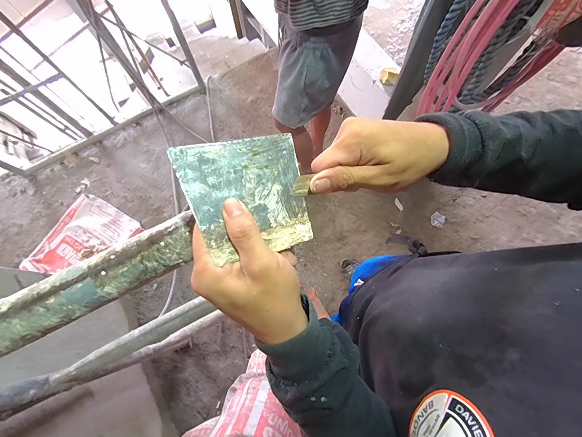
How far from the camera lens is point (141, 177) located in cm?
156.1

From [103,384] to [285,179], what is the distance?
45.52 inches

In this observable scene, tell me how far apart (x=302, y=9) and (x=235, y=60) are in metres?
1.575

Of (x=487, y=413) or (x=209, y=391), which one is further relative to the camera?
(x=209, y=391)

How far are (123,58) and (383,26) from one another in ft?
5.722

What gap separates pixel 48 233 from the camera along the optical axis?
1.453m

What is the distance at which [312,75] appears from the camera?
32.52 inches

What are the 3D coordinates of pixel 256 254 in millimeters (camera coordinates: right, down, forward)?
(-24, 26, 183)

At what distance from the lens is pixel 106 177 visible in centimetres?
156.6

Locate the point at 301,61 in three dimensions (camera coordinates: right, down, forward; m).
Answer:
(0.031, -0.480, 0.797)

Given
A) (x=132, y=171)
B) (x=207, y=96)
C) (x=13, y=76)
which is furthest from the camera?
(x=207, y=96)

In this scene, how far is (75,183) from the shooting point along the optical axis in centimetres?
155.2

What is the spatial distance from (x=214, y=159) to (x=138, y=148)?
1.722 m

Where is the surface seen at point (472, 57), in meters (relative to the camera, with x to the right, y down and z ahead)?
(0.453, -0.402, 0.650)

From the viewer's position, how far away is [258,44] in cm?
204.2

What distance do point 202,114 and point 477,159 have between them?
1.767 m

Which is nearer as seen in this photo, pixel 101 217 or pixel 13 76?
pixel 13 76

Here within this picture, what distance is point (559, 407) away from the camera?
0.511 feet

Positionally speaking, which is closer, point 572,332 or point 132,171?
point 572,332

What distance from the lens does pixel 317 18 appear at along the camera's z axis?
0.679m

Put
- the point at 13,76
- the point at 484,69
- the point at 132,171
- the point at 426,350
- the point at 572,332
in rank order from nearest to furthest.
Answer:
the point at 572,332 → the point at 426,350 → the point at 484,69 → the point at 13,76 → the point at 132,171

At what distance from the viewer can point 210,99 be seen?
1743 mm

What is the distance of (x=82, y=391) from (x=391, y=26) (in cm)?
262.9
